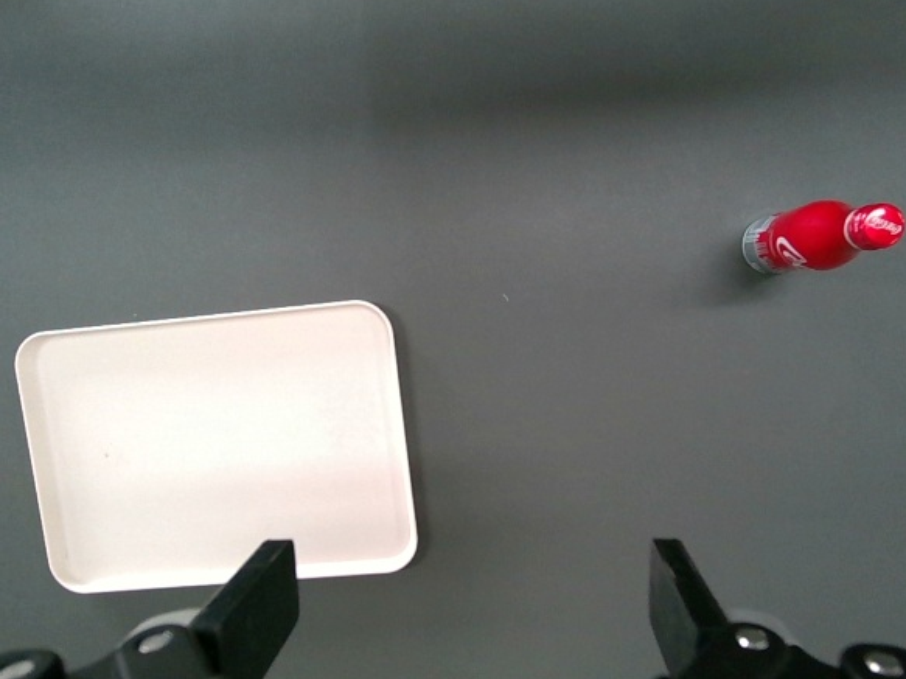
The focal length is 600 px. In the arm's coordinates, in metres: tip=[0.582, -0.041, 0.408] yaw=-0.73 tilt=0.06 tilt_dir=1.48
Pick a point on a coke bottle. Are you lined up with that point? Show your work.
Coke bottle: pixel (822, 233)
Going straight down, the gripper lands at: (513, 367)
Error right in the picture ~ 0.216 m
Error up in the picture ~ 0.105 m
Picture right, in the arm's axes = (cos(yaw), sin(yaw)) = (cos(-0.73), sin(-0.73)) = (0.745, -0.667)
Picture up, in the arm's axes = (-sin(yaw), cos(yaw)) = (0.667, 0.745)
Move = error right * picture right + error up * picture up = 0.216 * (0.745, -0.667) + 0.105 * (0.667, 0.745) = (0.231, -0.066) m
Target = tip + move = (0.582, -0.041) + (0.231, -0.066) = (0.813, -0.107) m
Length of the move = sqrt(0.231**2 + (-0.066)**2) = 0.240 m
Lined up (within 0.02 m)? 0.240 >= 0.02, so no
